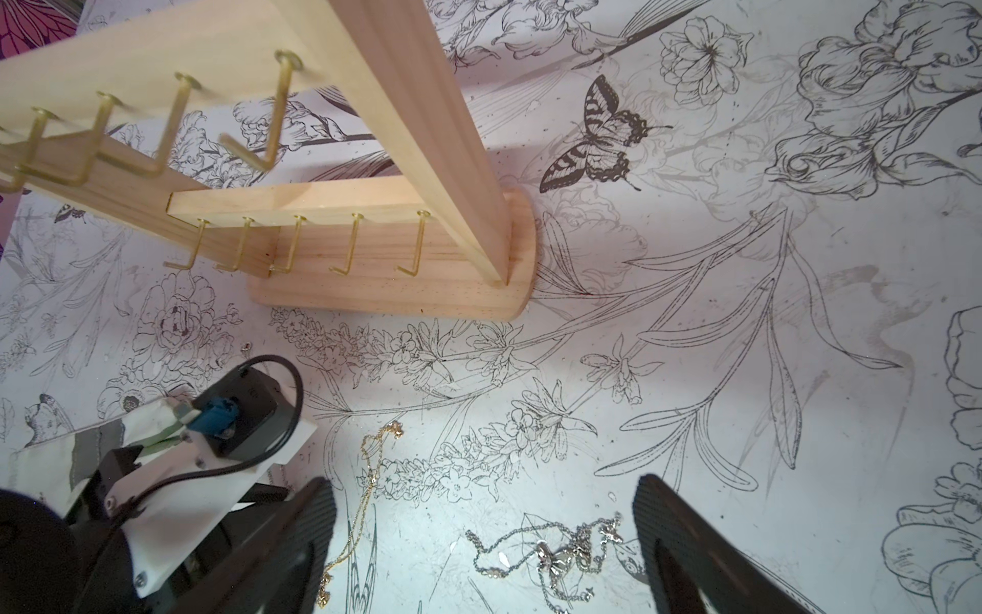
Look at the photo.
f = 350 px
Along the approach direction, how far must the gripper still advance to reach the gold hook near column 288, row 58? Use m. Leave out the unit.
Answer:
0.049
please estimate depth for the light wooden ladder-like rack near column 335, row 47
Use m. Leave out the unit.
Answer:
0.078
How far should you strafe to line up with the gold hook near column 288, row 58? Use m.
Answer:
left: 0.054
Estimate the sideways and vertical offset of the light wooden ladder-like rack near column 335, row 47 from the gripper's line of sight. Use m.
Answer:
left: 0.034, then up: 0.101
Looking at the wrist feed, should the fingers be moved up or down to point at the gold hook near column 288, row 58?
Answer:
up
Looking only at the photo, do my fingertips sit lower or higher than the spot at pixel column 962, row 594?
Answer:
higher
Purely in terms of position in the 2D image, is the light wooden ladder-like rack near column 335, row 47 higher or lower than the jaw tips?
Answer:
higher
